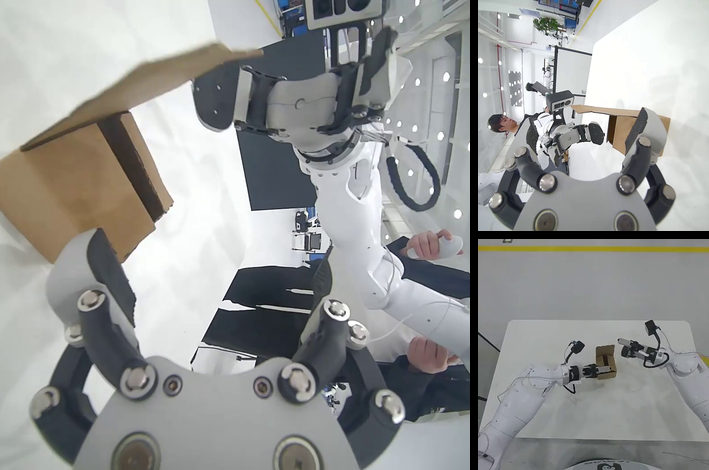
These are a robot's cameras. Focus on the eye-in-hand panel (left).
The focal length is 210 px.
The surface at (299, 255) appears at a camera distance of 6344 mm.
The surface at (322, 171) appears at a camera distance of 281 mm.
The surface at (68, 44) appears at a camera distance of 173 mm.
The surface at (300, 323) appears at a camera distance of 734 mm.
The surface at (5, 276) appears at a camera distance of 131 mm.
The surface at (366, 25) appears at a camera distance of 173 mm.
